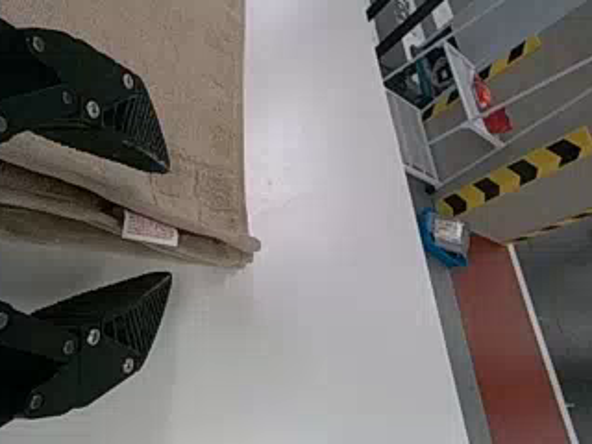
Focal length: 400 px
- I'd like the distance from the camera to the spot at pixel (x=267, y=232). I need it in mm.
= 298
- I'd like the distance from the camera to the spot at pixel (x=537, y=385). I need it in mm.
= 2180
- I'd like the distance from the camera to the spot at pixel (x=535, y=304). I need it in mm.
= 2634
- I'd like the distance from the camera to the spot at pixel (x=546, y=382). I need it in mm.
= 2273
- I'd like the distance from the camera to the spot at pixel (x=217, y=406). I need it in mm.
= 222
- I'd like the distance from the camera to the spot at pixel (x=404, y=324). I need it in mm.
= 348
